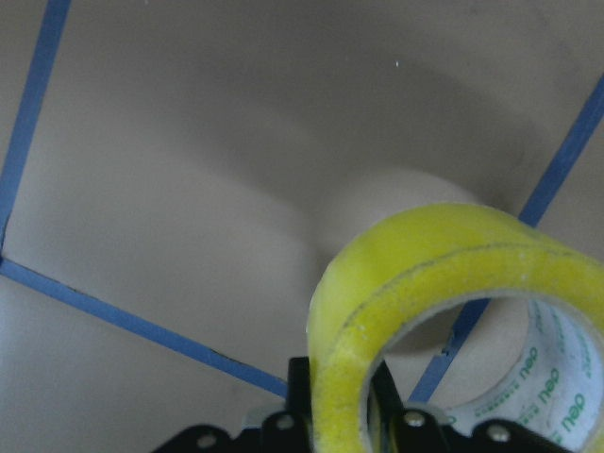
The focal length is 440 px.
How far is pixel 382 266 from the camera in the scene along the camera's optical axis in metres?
0.132

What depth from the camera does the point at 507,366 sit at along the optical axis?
0.747 feet

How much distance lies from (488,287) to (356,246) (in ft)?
0.173

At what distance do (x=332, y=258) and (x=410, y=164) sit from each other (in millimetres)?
59

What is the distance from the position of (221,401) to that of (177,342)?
1.66 inches

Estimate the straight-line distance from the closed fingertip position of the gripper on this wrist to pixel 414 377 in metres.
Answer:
0.088

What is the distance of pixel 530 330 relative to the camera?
0.666 ft

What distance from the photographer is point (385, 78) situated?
7.71 inches

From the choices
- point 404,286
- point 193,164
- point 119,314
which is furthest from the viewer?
point 119,314

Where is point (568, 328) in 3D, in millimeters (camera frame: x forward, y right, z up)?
(152, 91, -37)

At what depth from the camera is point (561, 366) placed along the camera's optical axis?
16.7 centimetres

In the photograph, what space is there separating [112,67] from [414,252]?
162mm

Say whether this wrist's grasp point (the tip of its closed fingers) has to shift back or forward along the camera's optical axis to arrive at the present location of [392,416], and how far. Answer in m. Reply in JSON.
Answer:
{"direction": "back", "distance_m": 0.042}

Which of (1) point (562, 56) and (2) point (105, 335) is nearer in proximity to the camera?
(1) point (562, 56)

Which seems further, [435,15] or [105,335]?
[105,335]

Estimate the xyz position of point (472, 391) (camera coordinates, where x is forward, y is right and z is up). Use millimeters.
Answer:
(232, 88, -89)

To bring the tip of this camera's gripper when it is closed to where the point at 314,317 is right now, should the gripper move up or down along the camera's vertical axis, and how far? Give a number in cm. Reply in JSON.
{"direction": "up", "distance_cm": 2.5}

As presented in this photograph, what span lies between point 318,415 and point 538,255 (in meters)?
0.079

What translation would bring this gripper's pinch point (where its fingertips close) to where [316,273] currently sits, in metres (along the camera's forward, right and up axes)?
(0.061, -0.006, 0.035)

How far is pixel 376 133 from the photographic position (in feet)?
0.663

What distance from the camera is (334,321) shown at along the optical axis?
0.134 meters

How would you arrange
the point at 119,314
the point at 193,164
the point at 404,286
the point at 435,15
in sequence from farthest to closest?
the point at 119,314
the point at 193,164
the point at 435,15
the point at 404,286

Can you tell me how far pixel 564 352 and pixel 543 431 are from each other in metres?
0.030

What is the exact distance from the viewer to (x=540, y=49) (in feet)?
0.622

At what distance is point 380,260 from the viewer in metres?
0.136

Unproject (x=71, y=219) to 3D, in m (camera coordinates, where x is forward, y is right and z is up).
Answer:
(0.220, -0.119, 0.002)

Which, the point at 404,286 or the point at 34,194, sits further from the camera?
the point at 34,194
